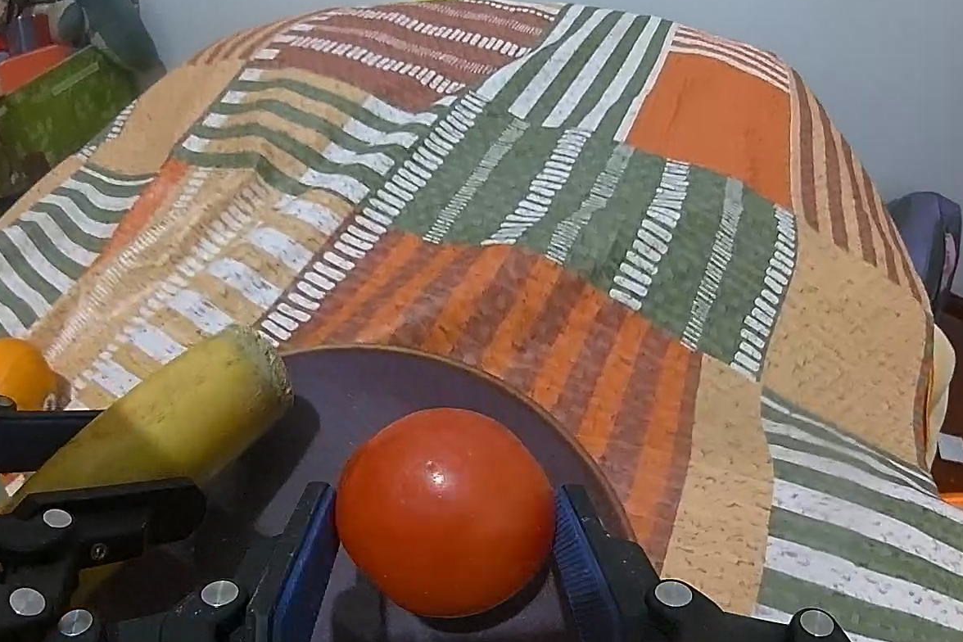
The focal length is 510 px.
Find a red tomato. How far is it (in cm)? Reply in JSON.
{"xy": [444, 507], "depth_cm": 9.8}
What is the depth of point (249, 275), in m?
0.22
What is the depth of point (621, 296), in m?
0.22
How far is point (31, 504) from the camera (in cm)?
8.1
